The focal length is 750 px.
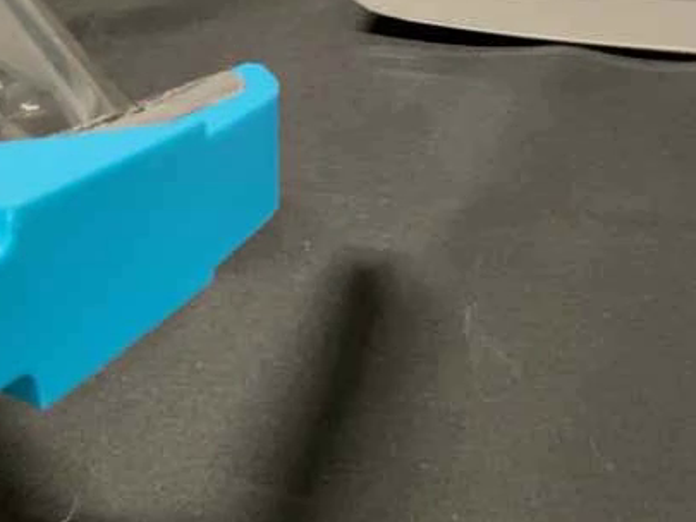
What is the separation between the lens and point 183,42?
31.6 cm

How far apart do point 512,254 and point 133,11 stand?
0.217 metres

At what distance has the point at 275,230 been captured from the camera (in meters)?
0.238

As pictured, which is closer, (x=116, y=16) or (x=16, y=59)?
(x=16, y=59)

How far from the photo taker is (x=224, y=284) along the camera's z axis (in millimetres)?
226

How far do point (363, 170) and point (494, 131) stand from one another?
46 mm

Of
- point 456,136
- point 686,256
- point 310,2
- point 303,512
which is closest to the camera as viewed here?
point 303,512

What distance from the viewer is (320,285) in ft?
0.728

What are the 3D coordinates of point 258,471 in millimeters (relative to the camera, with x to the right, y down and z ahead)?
(-22, 52, 186)

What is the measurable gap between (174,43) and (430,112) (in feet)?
0.396

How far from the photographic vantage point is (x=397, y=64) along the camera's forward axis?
0.951ft

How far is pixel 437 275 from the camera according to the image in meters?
0.221

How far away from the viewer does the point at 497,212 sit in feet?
0.772

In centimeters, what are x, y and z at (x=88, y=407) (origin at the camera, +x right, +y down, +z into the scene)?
(-7.1, 4.0, 20.1)

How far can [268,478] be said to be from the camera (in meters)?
0.184

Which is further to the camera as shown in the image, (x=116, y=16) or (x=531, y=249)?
(x=116, y=16)

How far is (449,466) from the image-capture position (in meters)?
0.183

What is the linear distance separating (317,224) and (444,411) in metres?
0.076

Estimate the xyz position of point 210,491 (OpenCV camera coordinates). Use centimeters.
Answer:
(-3.4, 5.7, 18.3)

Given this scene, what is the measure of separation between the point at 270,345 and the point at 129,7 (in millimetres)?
208

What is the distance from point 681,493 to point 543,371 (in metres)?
0.039

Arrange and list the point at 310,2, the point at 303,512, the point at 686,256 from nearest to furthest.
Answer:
1. the point at 303,512
2. the point at 686,256
3. the point at 310,2
